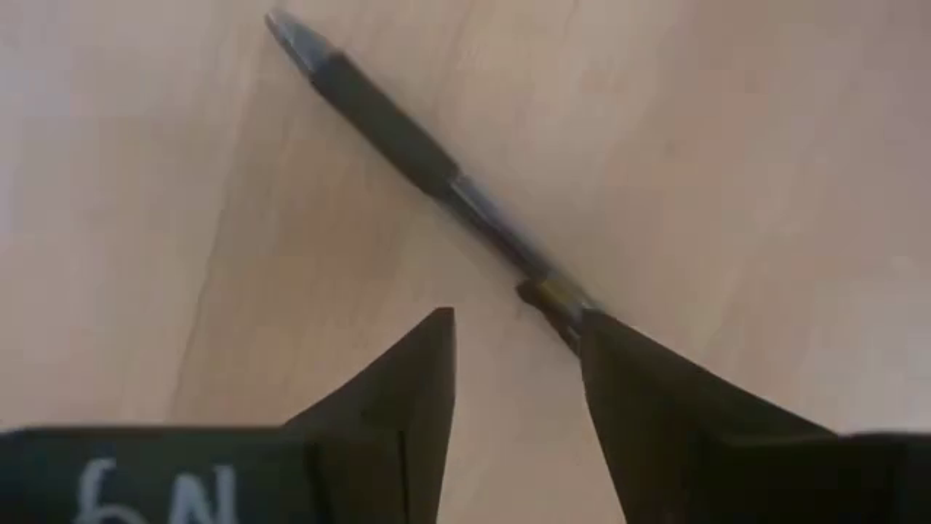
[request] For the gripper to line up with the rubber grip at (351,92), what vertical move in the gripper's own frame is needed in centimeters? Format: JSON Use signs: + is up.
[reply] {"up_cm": 5.4}
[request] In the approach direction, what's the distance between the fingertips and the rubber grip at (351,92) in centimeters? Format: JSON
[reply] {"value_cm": 2.6}
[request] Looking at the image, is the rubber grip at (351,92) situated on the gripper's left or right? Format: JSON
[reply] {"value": "left"}
